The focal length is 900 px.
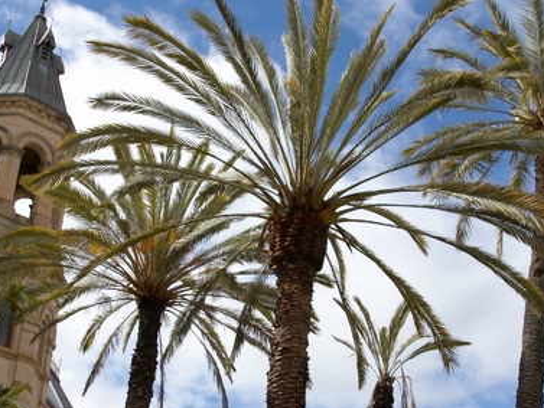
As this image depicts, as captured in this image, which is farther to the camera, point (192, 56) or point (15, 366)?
point (15, 366)

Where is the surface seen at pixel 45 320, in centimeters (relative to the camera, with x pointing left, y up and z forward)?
(773, -399, 3059)

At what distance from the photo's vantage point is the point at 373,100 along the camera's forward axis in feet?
54.8

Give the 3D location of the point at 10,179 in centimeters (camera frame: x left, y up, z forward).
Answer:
(926, 87, 3202)

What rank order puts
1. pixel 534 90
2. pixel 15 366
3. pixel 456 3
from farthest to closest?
pixel 15 366 → pixel 534 90 → pixel 456 3

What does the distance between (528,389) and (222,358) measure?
28.3ft

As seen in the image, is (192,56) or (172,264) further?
(172,264)

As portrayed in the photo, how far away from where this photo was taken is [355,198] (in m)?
16.6

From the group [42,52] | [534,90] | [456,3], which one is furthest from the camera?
[42,52]

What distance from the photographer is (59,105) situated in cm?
3476

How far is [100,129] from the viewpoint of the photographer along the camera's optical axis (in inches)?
676

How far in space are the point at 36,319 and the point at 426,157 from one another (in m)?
18.2

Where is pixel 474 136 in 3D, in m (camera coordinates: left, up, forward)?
(-3.68, 1.23, 16.65)

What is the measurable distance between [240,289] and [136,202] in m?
3.32

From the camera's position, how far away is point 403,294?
17.8 metres

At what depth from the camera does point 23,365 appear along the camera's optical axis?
97.3ft

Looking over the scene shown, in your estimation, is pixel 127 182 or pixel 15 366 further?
pixel 15 366

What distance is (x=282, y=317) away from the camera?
15.8m

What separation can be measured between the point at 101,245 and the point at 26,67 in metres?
16.9

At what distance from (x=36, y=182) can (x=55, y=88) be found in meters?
18.3

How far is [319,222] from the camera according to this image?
16.5 metres

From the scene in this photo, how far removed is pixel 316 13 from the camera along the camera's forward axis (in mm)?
16233

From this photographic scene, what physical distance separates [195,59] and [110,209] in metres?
5.94
